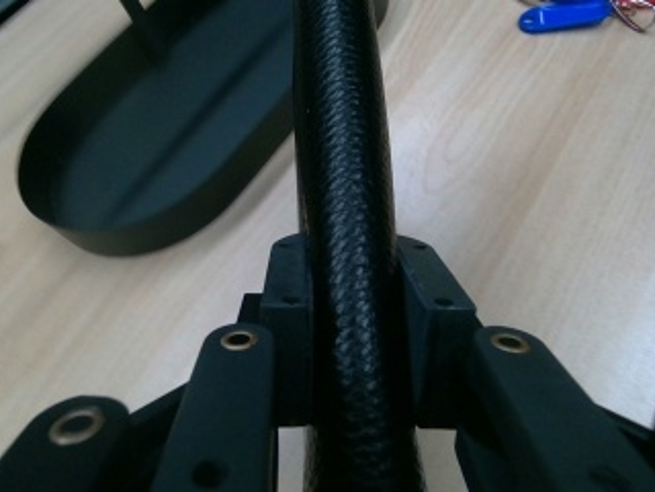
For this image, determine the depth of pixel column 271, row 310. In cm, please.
7.7 cm

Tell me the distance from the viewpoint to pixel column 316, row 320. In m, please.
0.090 m

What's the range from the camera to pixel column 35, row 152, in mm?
271 mm

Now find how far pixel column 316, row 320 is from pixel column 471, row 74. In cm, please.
22.7 cm

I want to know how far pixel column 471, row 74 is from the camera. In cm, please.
26.5 cm

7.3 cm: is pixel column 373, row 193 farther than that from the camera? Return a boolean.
true

